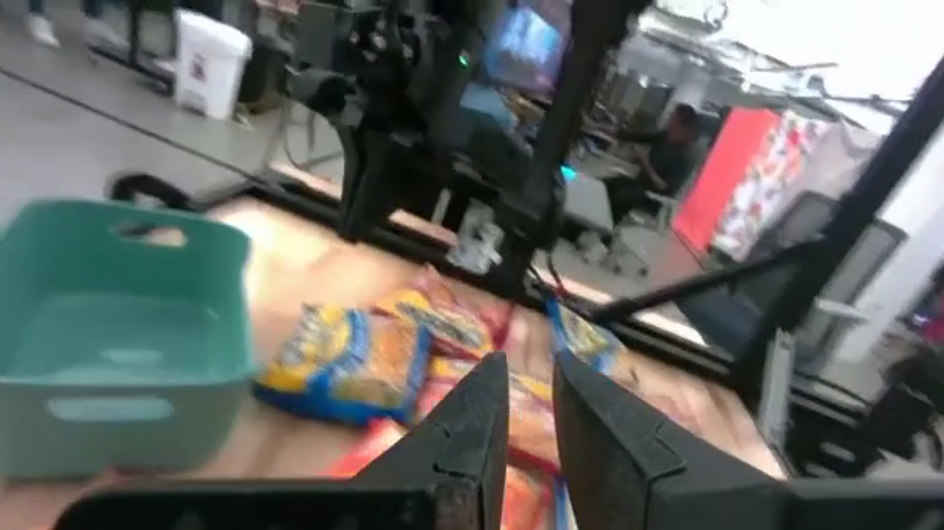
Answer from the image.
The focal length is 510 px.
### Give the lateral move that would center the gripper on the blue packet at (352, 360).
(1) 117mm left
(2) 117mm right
1

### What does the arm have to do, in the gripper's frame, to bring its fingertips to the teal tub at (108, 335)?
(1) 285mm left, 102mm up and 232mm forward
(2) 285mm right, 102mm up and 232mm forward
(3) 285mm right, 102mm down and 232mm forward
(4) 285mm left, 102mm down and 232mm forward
4

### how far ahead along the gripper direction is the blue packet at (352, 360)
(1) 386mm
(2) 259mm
2

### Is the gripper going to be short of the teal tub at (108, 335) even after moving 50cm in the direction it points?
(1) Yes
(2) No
2

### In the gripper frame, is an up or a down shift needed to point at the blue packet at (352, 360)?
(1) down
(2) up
1

